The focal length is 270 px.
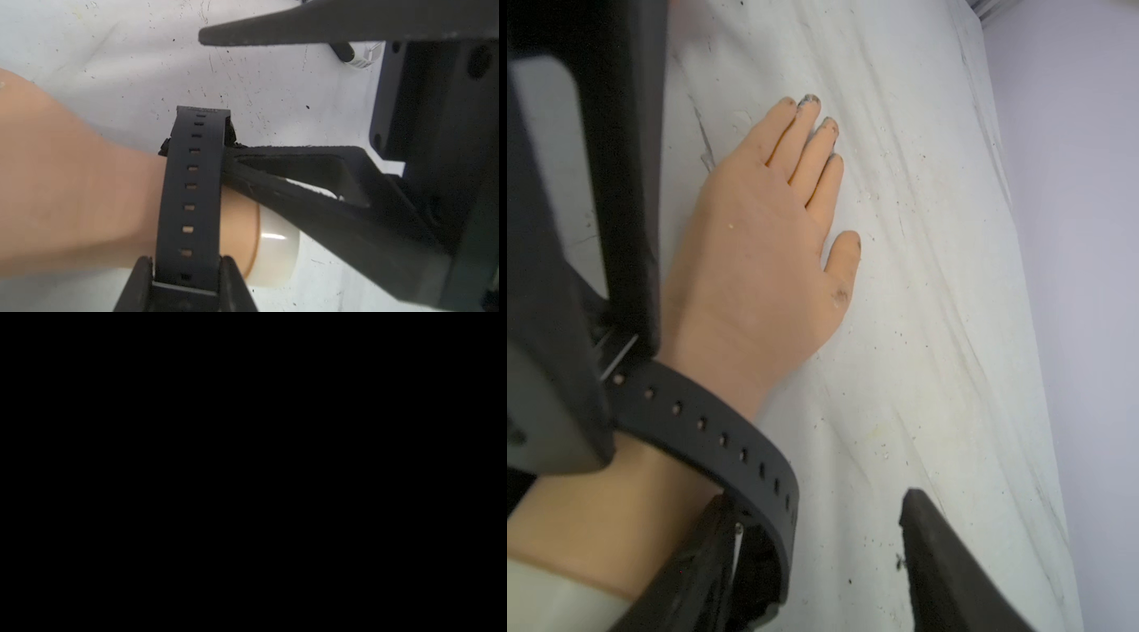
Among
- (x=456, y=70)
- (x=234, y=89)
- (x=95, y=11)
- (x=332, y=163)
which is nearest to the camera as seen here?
(x=456, y=70)

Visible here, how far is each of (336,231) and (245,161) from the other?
4.3 centimetres

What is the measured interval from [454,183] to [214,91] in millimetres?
165

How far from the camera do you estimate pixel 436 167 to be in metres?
0.098

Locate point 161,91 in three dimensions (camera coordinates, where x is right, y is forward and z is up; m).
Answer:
(-0.065, 0.189, 0.044)

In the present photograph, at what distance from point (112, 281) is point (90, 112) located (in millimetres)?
90

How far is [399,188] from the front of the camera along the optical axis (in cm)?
11.8

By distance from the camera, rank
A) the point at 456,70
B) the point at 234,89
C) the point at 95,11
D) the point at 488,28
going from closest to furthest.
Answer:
1. the point at 488,28
2. the point at 456,70
3. the point at 95,11
4. the point at 234,89

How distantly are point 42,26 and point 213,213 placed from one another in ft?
0.539

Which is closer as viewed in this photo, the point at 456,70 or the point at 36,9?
the point at 456,70

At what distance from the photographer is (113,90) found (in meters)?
0.165

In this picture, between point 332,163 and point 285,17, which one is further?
point 332,163

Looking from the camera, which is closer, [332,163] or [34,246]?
[34,246]

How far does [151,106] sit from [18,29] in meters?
0.095

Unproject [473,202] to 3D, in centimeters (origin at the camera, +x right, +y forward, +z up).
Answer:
(5.4, 8.6, -1.0)

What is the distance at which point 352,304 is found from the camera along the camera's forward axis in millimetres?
232

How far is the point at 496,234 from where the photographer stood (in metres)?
0.089

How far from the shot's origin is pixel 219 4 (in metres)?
0.269

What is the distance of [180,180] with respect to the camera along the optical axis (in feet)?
0.325

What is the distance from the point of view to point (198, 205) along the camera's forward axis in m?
0.096

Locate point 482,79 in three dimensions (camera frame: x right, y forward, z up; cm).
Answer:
(5.6, 8.1, 1.9)

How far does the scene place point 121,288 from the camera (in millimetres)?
137

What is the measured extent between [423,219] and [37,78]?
191 mm
